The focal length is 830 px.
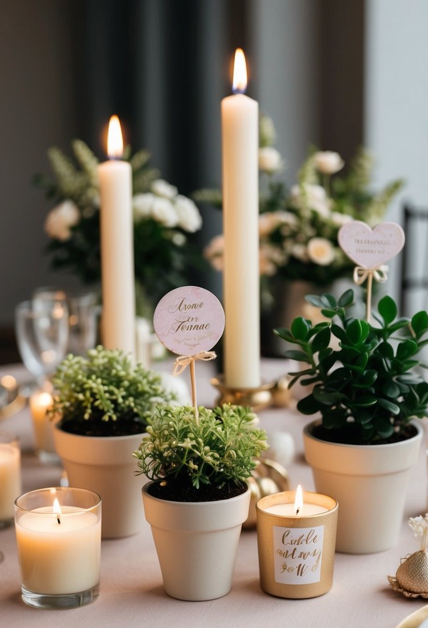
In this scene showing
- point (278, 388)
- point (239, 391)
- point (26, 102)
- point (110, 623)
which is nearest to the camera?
point (110, 623)

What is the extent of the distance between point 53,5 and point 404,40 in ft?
6.10

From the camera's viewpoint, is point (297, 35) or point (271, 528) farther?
point (297, 35)

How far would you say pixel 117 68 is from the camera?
13.5 ft

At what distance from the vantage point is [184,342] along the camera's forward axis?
29.6 inches

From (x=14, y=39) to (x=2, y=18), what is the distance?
115 mm

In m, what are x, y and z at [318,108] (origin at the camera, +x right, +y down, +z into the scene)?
(0.46, -0.90, 3.66)

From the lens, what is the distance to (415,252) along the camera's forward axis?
3748 mm

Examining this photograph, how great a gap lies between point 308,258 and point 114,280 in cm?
65

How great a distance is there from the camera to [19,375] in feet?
5.51

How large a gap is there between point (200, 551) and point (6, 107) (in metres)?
4.04

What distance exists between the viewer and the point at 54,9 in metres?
4.30

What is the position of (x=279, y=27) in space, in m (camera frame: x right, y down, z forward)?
(0.29, -1.26, 3.68)

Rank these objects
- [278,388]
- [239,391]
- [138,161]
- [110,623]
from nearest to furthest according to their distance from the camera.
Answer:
[110,623] < [239,391] < [278,388] < [138,161]

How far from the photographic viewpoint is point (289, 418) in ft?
4.44

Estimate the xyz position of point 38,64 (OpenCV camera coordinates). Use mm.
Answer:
(-909, -1293, 4353)

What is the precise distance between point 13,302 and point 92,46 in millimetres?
1400

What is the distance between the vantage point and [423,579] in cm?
74

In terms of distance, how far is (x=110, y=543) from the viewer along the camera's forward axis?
0.89 metres

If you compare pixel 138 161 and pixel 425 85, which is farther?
pixel 425 85

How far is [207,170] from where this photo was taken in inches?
154

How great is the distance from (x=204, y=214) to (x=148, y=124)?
595 millimetres

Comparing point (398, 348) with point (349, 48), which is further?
point (349, 48)
